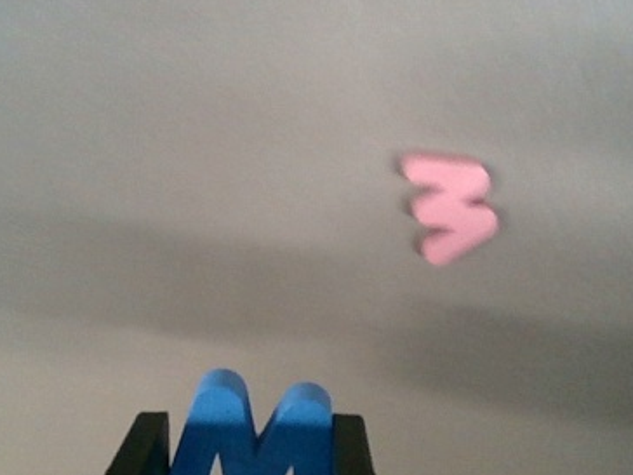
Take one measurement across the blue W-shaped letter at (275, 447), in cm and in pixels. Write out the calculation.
Real size ~ 3.3 cm
Edges: (183, 433), (332, 457)
Apparent size = sqrt((332 - 183)**2 + (457 - 433)**2) = 151 px
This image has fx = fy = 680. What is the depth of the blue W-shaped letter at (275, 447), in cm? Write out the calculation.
Depth = focal length * real size / apparent size = 680 * 3.3 / 151 = 14.9 cm
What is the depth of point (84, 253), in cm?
23.7
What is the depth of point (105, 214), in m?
0.231
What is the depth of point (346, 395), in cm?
24.6
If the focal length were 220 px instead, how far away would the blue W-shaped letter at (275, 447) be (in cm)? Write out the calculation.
Depth = focal length * real size / apparent size = 220 * 3.3 / 151 = 4.8 cm
